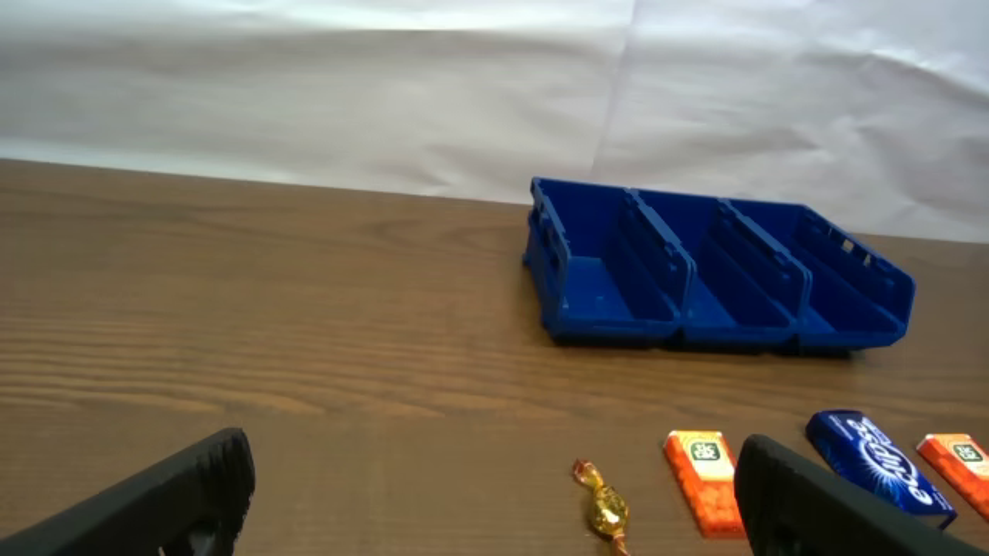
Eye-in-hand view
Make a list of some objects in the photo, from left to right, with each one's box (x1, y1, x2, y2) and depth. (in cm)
blue plastic bin: [525, 178, 915, 349]; 50.1 cm
blue box: [525, 179, 694, 344]; 50.4 cm
gold wrapped candy: [572, 459, 629, 556]; 26.7 cm
blue box: [634, 190, 810, 346]; 44.4 cm
orange box: [663, 431, 746, 537]; 29.9 cm
blue box: [731, 199, 915, 349]; 43.6 cm
blue box: [807, 409, 957, 528]; 31.7 cm

